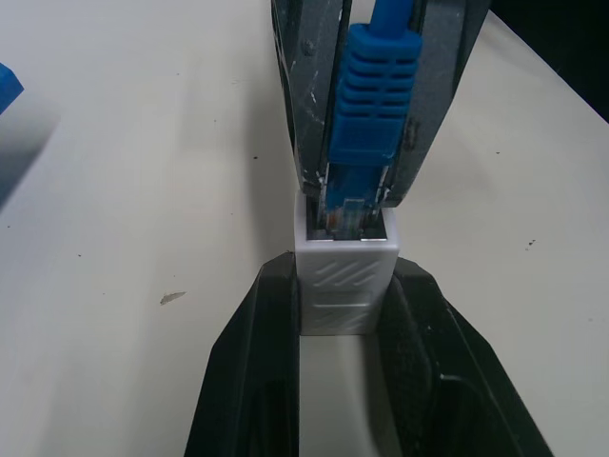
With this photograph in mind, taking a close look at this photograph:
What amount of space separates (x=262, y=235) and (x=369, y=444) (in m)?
0.064

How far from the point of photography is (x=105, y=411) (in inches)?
3.36

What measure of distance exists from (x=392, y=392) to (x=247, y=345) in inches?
1.31

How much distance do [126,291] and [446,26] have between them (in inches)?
3.91

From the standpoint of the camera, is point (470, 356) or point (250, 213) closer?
point (470, 356)

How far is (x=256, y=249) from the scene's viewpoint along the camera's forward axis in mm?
113

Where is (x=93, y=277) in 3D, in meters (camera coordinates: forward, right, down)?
(0.108, -0.061, 0.014)

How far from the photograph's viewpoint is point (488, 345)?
64 millimetres

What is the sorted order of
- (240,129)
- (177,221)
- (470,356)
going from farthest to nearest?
(240,129), (177,221), (470,356)

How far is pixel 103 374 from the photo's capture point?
0.091 m

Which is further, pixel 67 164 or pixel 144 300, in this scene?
pixel 67 164

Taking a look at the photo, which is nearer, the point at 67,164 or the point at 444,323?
the point at 444,323

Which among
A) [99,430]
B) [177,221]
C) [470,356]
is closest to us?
[470,356]

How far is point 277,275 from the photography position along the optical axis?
0.255 feet

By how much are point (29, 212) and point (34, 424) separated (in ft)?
0.236

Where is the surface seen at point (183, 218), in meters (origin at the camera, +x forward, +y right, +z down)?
(0.122, -0.040, -0.004)

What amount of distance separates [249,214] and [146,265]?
3.5cm

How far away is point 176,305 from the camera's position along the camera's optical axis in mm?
102

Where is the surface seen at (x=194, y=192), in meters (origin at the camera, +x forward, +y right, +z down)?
(0.130, -0.038, -0.013)

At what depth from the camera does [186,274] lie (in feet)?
0.354

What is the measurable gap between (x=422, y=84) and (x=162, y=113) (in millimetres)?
134

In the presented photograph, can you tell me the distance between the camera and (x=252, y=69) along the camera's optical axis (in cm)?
18.9

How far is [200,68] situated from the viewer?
19.0cm
